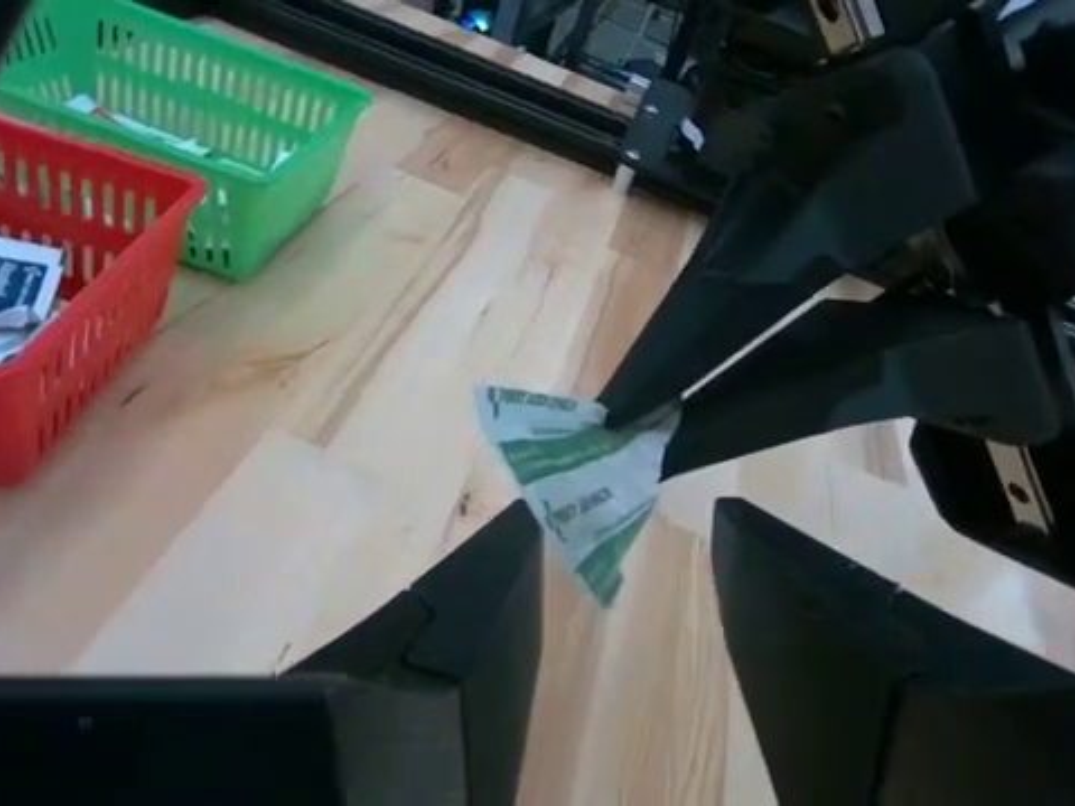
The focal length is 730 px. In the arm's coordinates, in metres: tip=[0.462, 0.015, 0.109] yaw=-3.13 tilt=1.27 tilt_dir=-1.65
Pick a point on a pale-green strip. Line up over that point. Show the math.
Pale-green strip: pixel (574, 484)
Where the gripper would land: (617, 570)
Error right in the picture ≈ -0.008 m
Error up in the picture ≈ 0.012 m
Picture right, in the arm's axes = (cos(yaw), sin(yaw)) = (cos(-3.13), sin(-3.13)) = (-1.000, -0.012)
Picture up, in the arm's axes = (-sin(yaw), cos(yaw)) = (0.012, -1.000)
Move = error right × picture right + error up × picture up = -0.008 × (-1.000, -0.012) + 0.012 × (0.012, -1.000) = (0.008, -0.012) m
Goal = tip + move = (0.462, 0.015) + (0.008, -0.012) = (0.470, 0.003) m
Distance to move = √(0.008² + (-0.012)²) = 0.014 m
Lined up already (within 0.02 m)? 0.014 < 0.02, so yes
